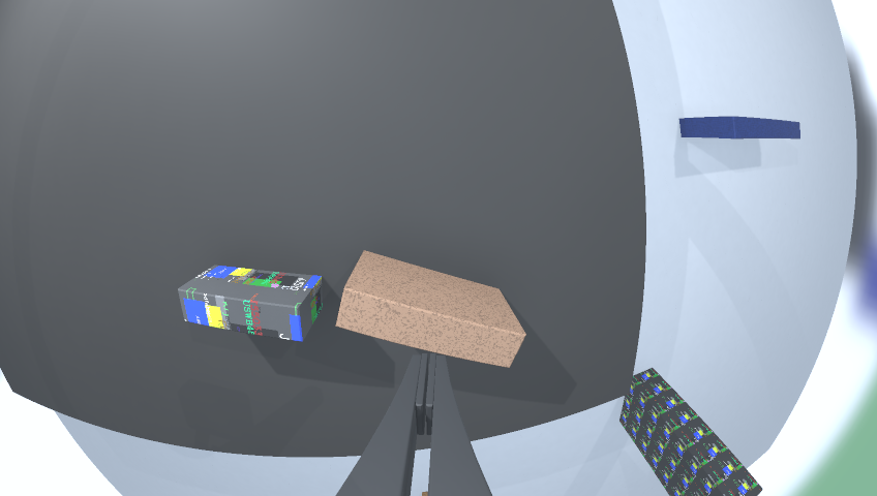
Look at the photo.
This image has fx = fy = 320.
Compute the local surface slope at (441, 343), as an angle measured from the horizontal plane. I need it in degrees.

approx. 0 deg

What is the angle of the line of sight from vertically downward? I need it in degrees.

approx. 16 deg

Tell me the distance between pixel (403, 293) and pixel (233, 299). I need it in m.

approx. 0.09 m

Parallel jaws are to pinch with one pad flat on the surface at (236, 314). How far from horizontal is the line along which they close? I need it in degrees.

approx. 90 deg

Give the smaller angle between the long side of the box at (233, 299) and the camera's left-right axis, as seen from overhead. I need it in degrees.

approx. 5 deg

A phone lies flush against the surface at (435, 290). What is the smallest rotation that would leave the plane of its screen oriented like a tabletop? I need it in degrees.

approx. 90 deg

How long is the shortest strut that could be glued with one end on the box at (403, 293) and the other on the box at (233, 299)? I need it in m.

approx. 0.02 m

